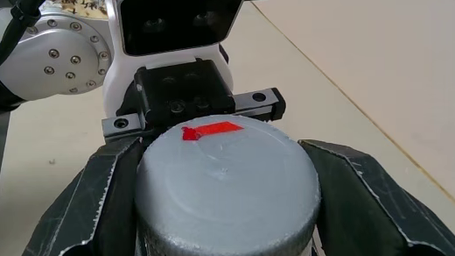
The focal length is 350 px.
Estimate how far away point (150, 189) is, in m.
0.084
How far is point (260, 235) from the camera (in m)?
0.073
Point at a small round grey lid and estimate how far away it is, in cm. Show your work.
Location: (227, 202)
Endpoints: (136, 199), (319, 199)
Span in the image = 319 - 136 = 183 px
Real span: about 4.3 cm
Depth = focal length * real span / span in the image = 350 * 4.3 / 183 = 8.2 cm
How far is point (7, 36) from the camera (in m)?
0.141
